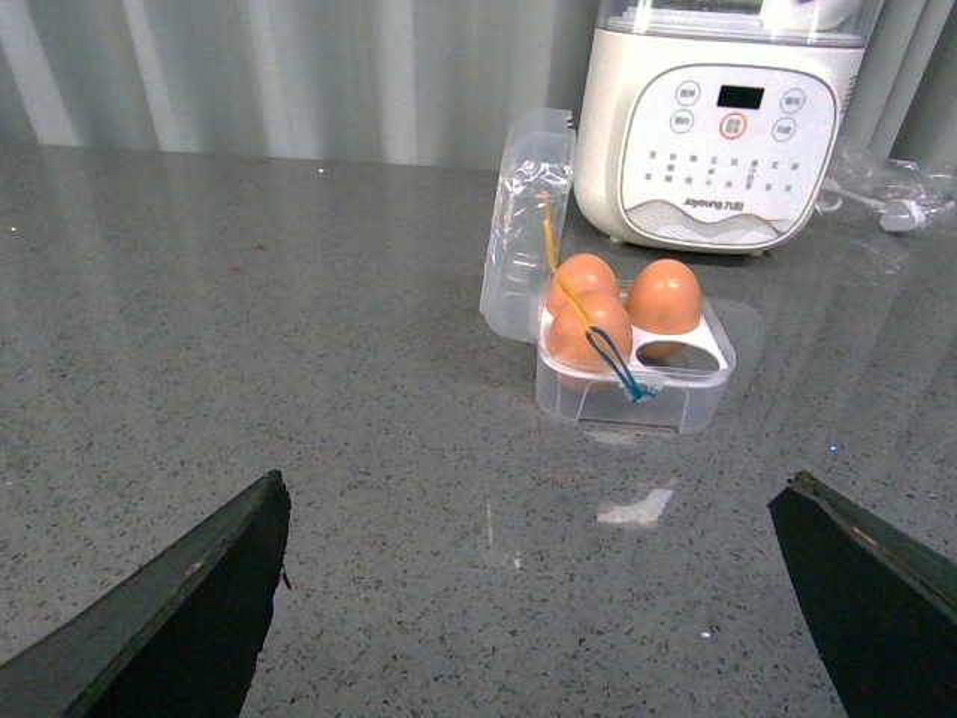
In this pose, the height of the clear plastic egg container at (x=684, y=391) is 3.7 cm.
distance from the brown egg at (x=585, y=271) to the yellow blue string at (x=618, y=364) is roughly 6.4 cm
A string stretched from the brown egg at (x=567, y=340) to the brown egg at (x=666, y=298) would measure 7.0 cm.
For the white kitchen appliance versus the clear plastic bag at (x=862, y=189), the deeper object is the clear plastic bag.
